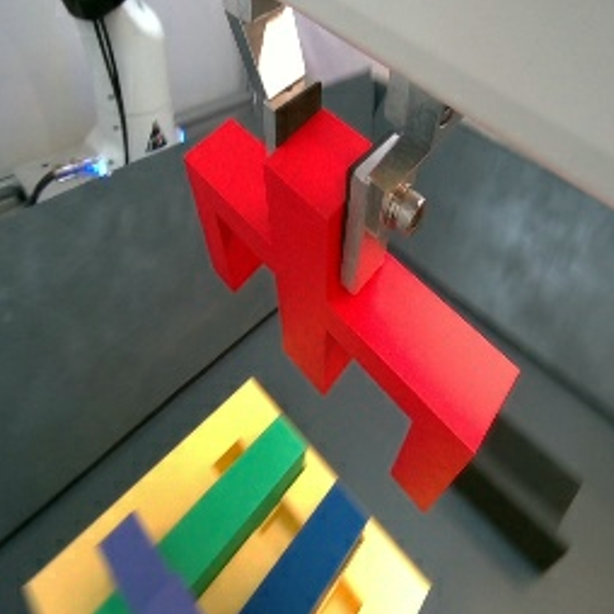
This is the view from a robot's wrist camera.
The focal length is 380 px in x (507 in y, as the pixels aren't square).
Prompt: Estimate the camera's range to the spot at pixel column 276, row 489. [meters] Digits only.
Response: 0.33

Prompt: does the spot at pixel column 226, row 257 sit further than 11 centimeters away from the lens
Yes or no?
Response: Yes

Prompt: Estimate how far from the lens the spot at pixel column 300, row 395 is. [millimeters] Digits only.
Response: 485

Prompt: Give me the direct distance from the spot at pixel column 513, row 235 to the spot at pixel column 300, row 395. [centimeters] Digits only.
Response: 39

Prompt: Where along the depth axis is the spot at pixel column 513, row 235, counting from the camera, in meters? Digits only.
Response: 0.60

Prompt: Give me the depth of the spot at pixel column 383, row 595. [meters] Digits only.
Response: 0.31

